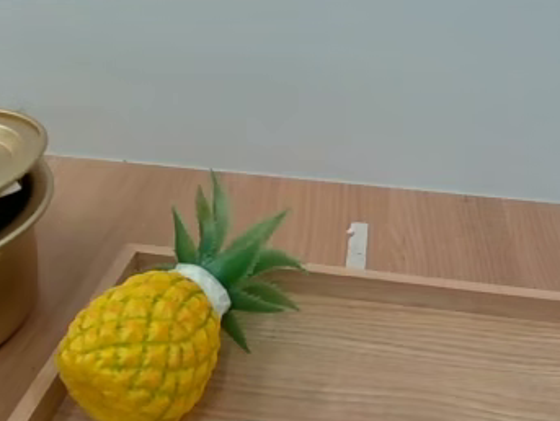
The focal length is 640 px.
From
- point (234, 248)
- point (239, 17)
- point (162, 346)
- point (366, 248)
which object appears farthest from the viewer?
point (239, 17)

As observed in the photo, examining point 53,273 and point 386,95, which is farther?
point 386,95

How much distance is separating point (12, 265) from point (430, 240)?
0.253m

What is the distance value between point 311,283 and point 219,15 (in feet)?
0.664

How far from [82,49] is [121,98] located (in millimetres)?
42

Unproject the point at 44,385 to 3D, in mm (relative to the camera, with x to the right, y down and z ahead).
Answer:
(-99, 74, 264)

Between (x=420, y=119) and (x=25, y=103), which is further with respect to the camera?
(x=25, y=103)

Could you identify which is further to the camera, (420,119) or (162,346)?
(420,119)

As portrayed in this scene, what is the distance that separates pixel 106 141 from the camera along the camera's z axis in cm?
50.2

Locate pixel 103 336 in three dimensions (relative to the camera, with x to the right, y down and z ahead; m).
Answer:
(-0.065, 0.047, 0.232)

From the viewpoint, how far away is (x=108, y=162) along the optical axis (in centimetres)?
50.7

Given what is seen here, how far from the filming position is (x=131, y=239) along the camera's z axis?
41.2 cm

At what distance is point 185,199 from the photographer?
18.01 inches

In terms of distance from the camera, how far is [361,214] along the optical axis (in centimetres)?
44.5

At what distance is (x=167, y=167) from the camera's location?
19.73 inches

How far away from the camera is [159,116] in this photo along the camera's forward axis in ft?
1.592

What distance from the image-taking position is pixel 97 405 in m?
0.237

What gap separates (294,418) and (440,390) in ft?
0.231

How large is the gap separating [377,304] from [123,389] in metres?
0.159

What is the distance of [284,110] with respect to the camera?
18.40 inches

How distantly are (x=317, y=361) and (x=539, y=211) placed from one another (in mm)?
240

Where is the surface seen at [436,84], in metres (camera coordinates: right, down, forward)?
(0.107, -0.085, 0.441)

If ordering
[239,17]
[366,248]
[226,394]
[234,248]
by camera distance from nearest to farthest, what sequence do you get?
1. [226,394]
2. [234,248]
3. [366,248]
4. [239,17]
